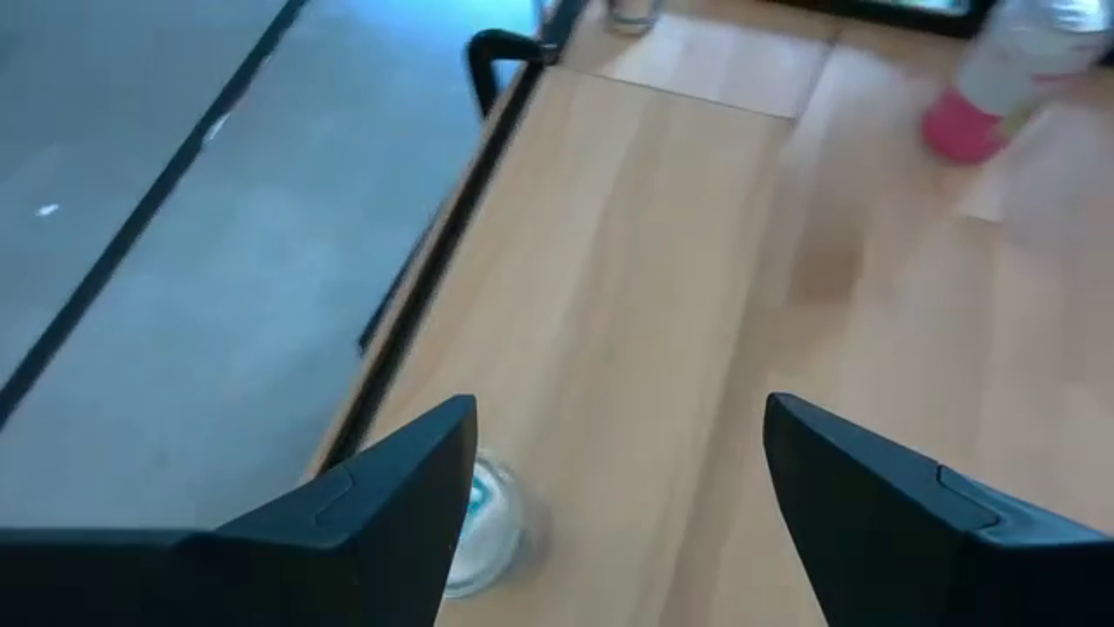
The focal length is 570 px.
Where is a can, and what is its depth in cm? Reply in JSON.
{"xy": [1041, 40], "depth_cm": 35.0}
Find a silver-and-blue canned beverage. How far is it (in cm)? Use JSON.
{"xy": [493, 532], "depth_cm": 19.2}
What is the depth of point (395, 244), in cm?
141.4
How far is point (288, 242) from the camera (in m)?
1.427
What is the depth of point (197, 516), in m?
1.157
